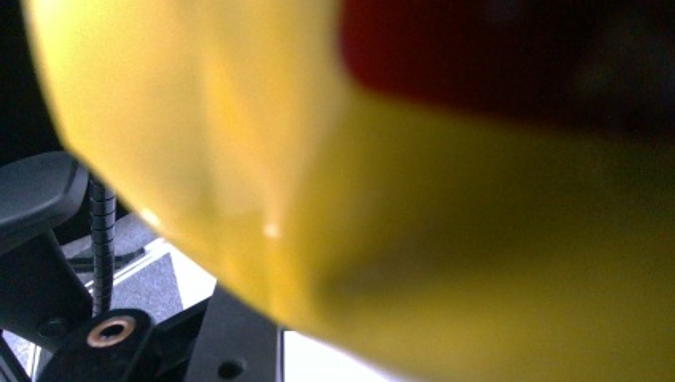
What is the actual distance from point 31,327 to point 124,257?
1206 mm

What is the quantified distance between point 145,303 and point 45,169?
1.106 m

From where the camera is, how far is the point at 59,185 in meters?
0.222

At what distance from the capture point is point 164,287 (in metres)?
1.191

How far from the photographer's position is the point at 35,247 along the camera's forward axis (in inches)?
9.46

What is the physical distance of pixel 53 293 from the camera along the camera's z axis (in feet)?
0.873

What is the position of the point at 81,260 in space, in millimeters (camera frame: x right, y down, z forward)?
(-953, 261, 1284)

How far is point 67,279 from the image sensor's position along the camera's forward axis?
266mm

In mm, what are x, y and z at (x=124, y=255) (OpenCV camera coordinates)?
(-818, 251, 1329)

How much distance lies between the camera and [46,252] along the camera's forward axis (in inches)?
9.73

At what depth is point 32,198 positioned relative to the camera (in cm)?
21.4

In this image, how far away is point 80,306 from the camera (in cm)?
28.5

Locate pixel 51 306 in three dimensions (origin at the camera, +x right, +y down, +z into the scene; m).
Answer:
(-0.225, 0.091, 0.270)

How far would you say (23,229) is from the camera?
206mm
